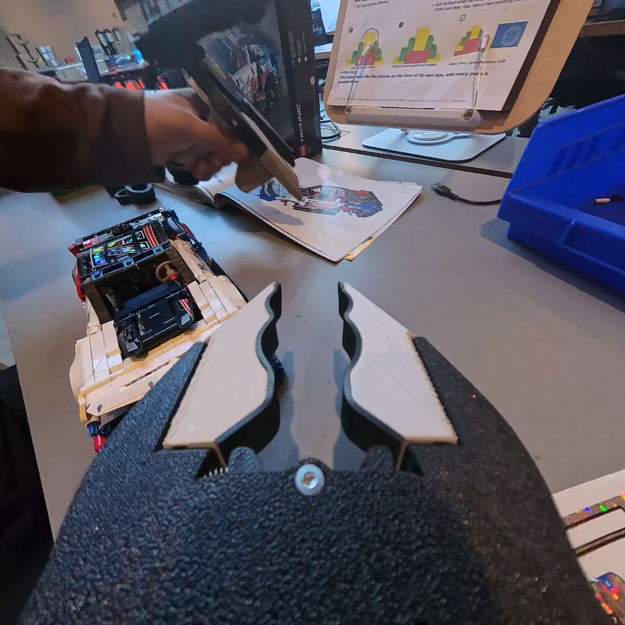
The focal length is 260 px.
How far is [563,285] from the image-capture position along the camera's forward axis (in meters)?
0.231

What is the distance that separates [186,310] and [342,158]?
18.05 inches

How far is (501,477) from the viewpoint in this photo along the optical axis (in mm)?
56

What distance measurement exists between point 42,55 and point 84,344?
781.8 cm

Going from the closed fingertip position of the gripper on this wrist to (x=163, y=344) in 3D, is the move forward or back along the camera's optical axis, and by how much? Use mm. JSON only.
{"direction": "forward", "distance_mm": 25}

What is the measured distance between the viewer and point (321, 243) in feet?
1.034

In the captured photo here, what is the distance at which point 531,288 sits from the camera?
23.3cm

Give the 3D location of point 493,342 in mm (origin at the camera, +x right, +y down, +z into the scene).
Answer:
(139, 23, 202)

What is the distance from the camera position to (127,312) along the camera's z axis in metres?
0.201

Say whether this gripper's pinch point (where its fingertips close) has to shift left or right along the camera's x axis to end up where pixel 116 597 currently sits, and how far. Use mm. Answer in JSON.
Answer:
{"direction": "left", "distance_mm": 28}

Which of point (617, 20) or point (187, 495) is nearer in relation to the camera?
point (187, 495)

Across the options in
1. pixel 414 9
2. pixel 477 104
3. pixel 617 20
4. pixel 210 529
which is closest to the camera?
pixel 210 529

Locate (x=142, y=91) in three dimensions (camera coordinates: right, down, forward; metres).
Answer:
(-0.170, -0.221, 0.262)

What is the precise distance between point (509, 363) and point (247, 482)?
0.207 meters

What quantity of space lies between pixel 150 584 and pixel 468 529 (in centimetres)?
5.2

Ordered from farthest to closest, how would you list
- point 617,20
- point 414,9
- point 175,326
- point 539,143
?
point 617,20
point 414,9
point 539,143
point 175,326

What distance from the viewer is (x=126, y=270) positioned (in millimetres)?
214

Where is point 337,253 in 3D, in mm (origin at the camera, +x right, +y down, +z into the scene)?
(29, -68, 301)

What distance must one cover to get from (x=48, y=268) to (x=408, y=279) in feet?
1.547

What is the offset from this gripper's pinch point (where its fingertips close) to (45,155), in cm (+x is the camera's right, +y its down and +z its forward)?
(-25.5, -13.6, 9.8)

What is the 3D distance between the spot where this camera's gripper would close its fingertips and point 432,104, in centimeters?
40.3

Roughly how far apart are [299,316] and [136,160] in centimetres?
24.5

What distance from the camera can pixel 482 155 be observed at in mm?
437

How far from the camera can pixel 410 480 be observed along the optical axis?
2.04 inches

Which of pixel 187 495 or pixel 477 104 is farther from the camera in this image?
pixel 477 104

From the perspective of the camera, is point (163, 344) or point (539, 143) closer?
point (163, 344)

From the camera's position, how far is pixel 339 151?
538 millimetres
